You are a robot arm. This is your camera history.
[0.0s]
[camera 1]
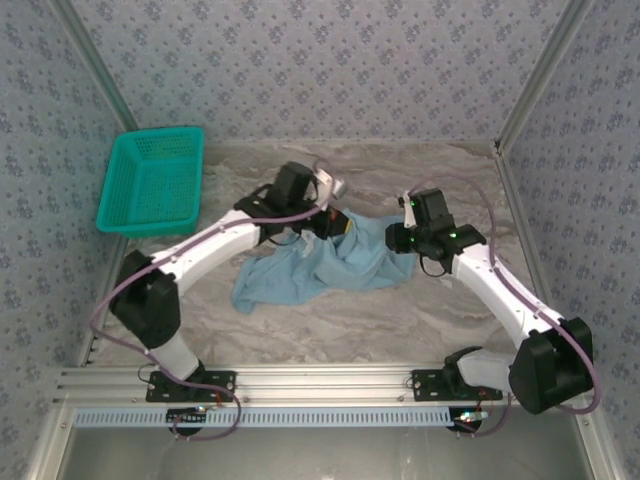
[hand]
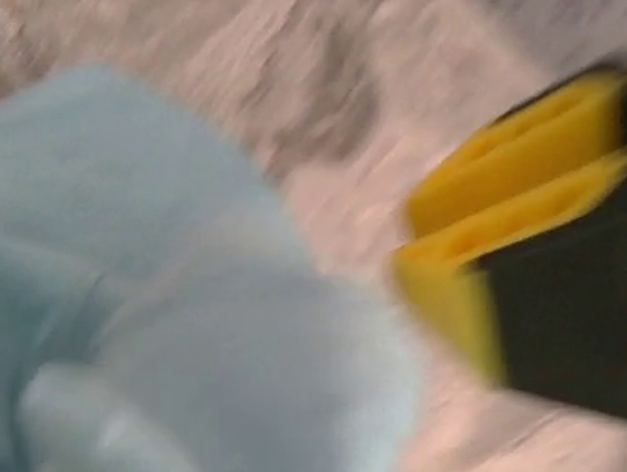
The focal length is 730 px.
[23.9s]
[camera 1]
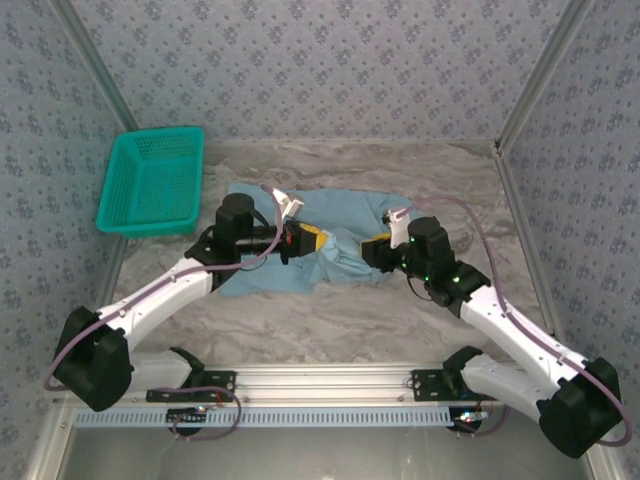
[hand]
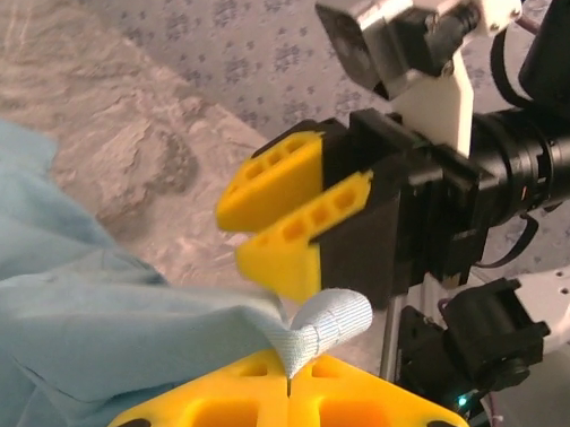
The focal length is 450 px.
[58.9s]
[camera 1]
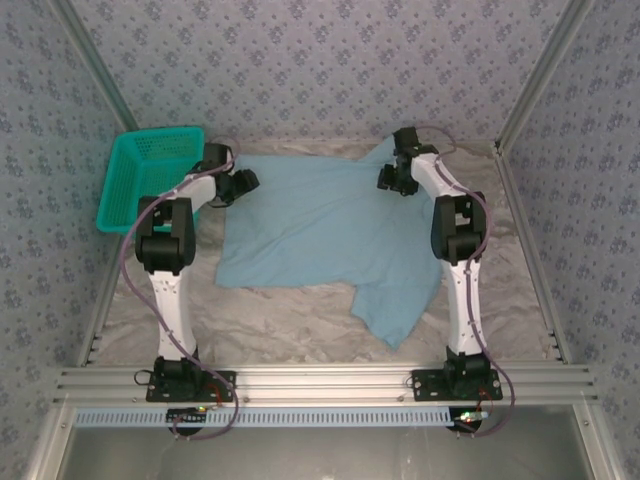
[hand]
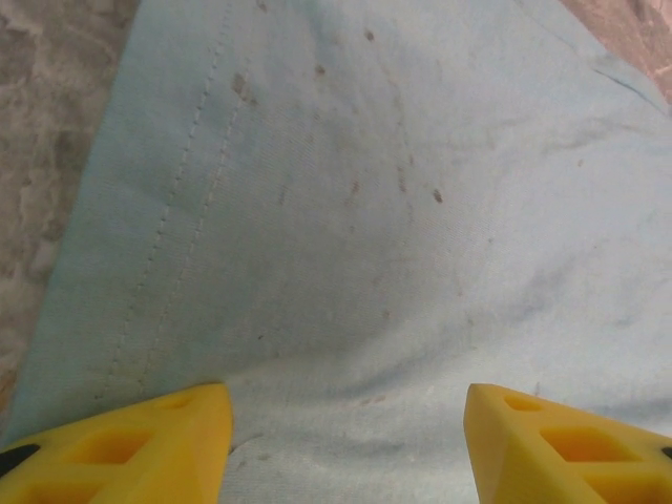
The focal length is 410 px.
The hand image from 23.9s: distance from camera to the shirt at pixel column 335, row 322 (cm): 8.4
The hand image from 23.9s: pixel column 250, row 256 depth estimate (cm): 18.0
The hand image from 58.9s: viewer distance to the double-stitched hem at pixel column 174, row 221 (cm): 9.2
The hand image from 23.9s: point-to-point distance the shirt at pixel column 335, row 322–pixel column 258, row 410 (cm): 2.3
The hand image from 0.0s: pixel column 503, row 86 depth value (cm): 53.3
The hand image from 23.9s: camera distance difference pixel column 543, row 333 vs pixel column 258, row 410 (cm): 31.3
